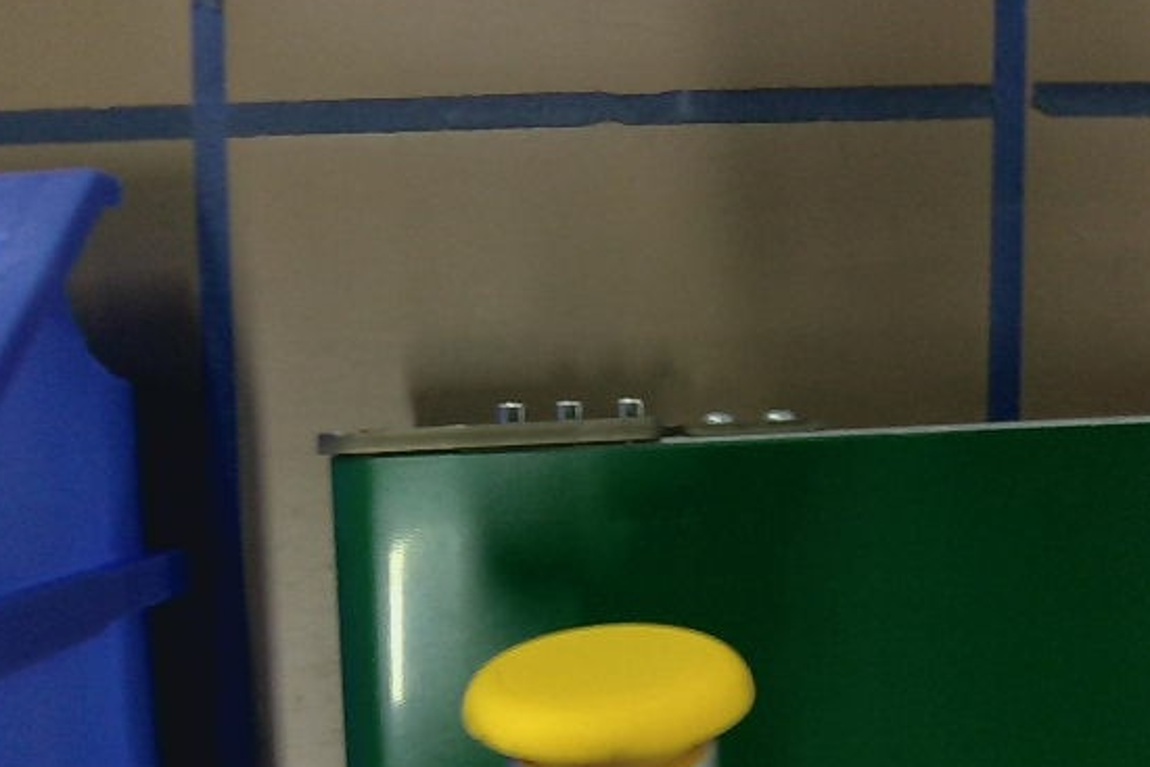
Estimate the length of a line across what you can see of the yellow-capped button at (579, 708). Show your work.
Actual size ≈ 4.5 cm
Edges: (465, 721), (754, 689)
Size in the image = √((754 - 465)² + (721 - 689)²) = 291 px
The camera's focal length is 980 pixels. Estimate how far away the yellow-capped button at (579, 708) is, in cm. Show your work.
Depth = focal length × actual size / size in the image = 980 × 4.5 / 291 = 15.2 cm
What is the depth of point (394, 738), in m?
0.247
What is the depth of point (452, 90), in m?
0.294
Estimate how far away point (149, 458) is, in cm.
30.6
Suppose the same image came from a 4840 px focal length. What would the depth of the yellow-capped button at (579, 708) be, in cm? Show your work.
Depth = focal length × actual size / size in the image = 4840 × 4.5 / 291 = 74.8 cm
